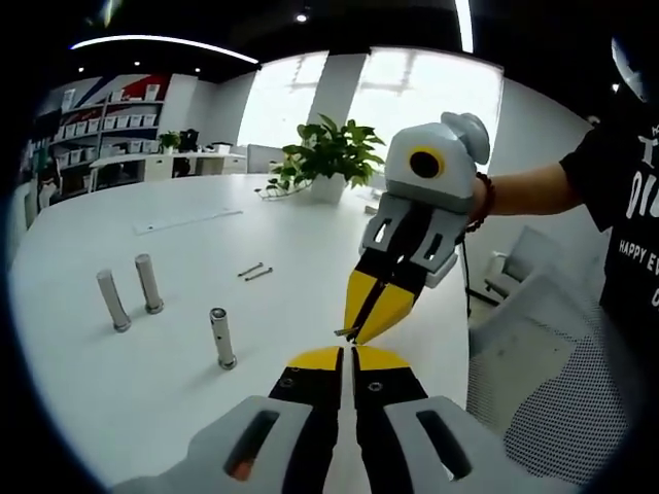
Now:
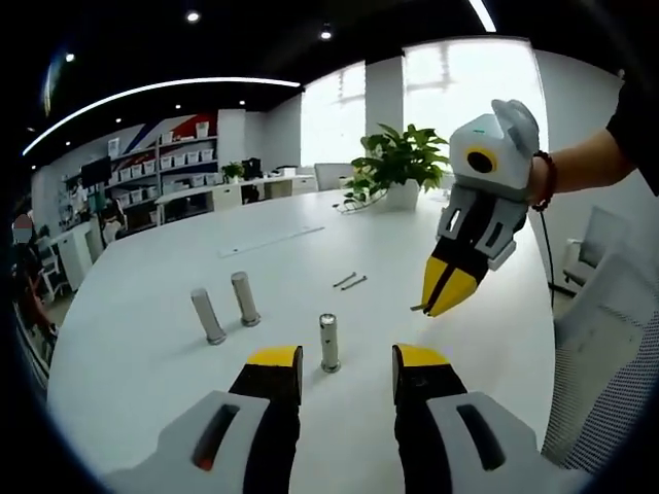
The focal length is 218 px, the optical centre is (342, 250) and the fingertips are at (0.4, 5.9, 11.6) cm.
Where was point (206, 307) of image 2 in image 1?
[111, 290]
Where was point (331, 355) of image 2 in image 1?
[225, 352]
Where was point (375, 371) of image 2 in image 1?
[276, 370]
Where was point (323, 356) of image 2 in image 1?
[219, 352]
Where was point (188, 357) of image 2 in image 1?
[94, 345]
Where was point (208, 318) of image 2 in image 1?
[113, 303]
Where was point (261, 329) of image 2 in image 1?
[163, 317]
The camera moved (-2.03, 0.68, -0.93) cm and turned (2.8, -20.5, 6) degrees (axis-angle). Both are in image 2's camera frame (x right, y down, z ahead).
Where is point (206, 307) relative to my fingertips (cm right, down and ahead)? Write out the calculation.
Same point in image 1: (111, 290)
Lens distortion: too large to triangulate
Estimated depth ≈ 18.7 cm
Right of the camera ≈ -14.0 cm
Down from the camera ≈ 5.8 cm
From the fingertips = (right, down, depth) − fingertips = (-14.0, 5.8, 18.7) − (0.4, 5.9, 11.6) = (-14.4, -0.1, 7.1) cm
Between the fingers? no
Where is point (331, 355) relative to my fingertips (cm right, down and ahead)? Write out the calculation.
Same point in image 1: (225, 352)
Lens distortion: too large to triangulate
Estimated depth ≈ 17.5 cm
Right of the camera ≈ -1.0 cm
Down from the camera ≈ 9.2 cm
From the fingertips = (right, down, depth) − fingertips = (-1.0, 9.2, 17.5) − (0.4, 5.9, 11.6) = (-1.4, 3.3, 5.9) cm
Between the fingers? no
